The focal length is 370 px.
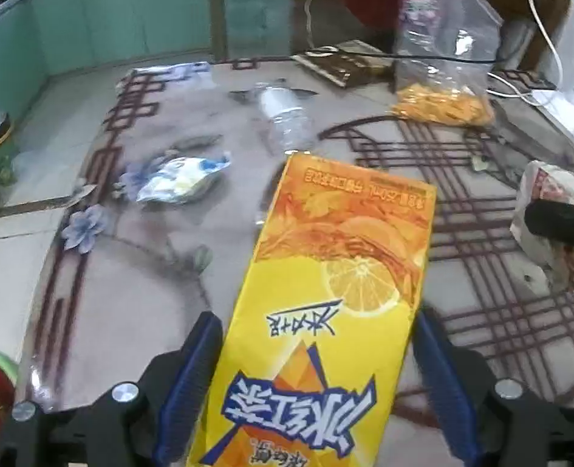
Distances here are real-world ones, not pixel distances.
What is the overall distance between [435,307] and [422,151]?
0.749ft

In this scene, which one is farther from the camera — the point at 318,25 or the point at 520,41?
the point at 318,25

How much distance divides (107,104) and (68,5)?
870mm

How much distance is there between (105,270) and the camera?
1.113ft

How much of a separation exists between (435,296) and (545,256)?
0.166 meters

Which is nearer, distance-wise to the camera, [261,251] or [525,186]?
[261,251]

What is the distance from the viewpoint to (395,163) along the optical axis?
17.17 inches

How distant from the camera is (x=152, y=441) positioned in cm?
6.9

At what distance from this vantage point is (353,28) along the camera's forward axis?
1023mm

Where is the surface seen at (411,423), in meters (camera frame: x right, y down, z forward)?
(0.092, 0.146, 0.247)

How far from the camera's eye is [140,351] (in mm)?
288

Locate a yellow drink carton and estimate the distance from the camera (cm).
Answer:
(321,345), 10.8 cm

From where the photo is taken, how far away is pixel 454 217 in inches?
14.96

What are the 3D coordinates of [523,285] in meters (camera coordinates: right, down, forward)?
(0.237, 0.055, 0.321)

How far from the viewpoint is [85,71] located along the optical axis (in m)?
2.282

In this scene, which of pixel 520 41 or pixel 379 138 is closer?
pixel 379 138

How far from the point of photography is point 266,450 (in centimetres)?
9.5

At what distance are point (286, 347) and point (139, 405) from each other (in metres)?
0.048
